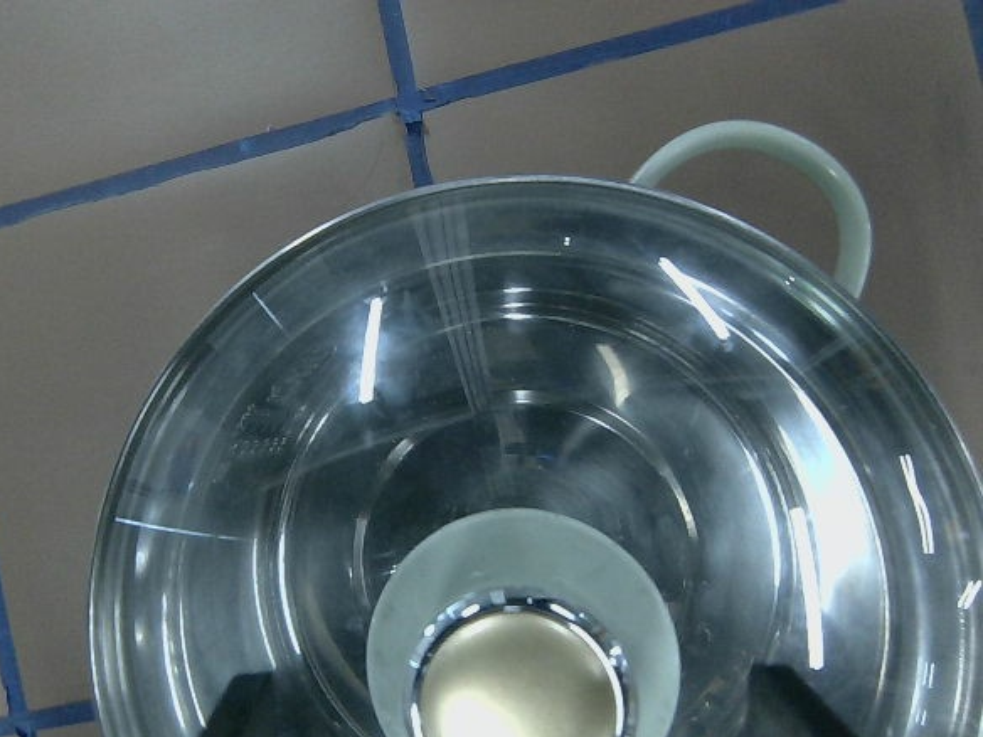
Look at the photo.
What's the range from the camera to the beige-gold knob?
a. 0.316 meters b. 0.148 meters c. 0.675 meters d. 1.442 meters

b

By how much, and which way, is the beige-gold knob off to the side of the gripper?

0.002 meters right

